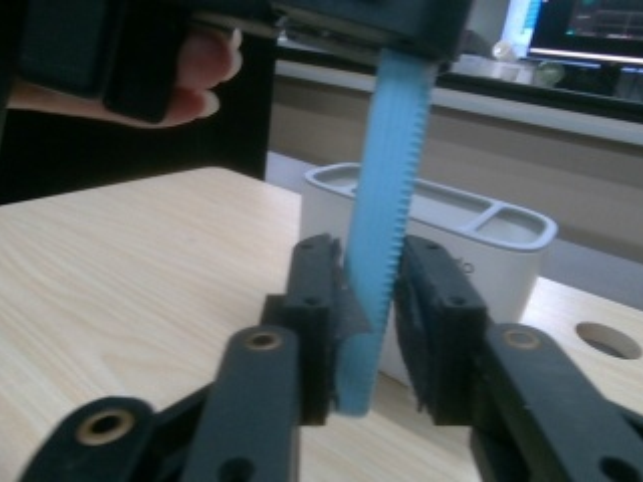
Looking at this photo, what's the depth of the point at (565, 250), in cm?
About 224.2 cm.
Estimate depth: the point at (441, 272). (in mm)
Depth: 83 mm.
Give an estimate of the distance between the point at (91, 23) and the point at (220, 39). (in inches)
Straight line: 1.6 in.
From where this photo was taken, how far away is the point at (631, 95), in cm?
Somewhere near 159.7 cm.
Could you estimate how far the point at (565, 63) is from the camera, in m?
I'd say 1.613 m.
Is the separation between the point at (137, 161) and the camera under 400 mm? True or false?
false
